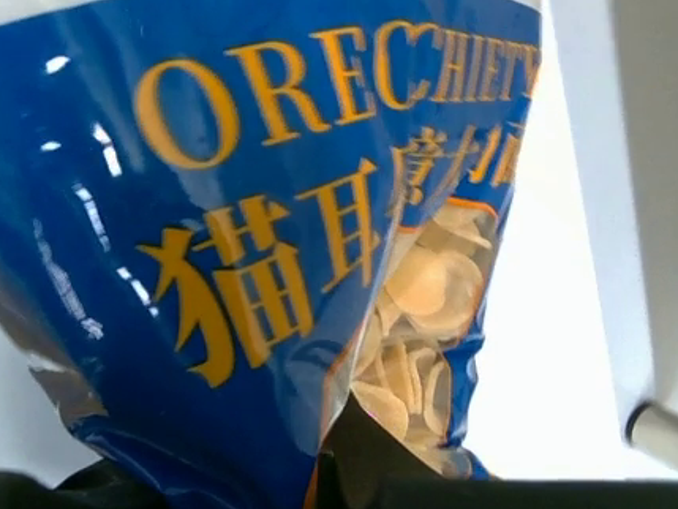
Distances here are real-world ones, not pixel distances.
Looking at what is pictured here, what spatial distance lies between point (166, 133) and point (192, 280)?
0.017m

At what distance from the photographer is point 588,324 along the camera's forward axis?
0.894 ft

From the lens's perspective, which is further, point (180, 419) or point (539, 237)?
point (539, 237)

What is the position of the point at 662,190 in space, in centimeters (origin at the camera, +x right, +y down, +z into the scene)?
(12.9, -2.5, 25.5)

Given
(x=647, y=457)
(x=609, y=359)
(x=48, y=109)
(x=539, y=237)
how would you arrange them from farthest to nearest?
(x=647, y=457)
(x=609, y=359)
(x=539, y=237)
(x=48, y=109)

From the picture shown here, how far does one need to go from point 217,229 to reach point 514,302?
0.631 ft

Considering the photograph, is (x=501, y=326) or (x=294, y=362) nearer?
(x=294, y=362)

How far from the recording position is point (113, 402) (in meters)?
0.070

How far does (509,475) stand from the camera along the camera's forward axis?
0.890 ft

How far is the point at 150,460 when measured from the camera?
0.232ft

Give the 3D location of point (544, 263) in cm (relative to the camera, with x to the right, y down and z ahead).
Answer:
(8.0, 0.4, 24.8)

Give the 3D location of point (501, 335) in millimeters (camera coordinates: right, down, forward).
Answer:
(64, 32, 246)

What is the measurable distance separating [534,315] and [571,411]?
0.200 feet

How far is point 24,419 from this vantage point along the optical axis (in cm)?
16.0

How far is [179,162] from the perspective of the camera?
0.070 metres

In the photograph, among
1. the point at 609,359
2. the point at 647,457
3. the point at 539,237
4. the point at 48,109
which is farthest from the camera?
the point at 647,457

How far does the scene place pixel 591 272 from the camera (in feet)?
0.866

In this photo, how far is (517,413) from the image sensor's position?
0.863 feet

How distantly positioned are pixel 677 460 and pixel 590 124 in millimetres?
167

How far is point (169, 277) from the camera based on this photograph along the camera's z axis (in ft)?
0.230

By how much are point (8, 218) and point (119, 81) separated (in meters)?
0.019

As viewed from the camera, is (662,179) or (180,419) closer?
(180,419)

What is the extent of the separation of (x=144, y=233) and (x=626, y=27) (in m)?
0.220
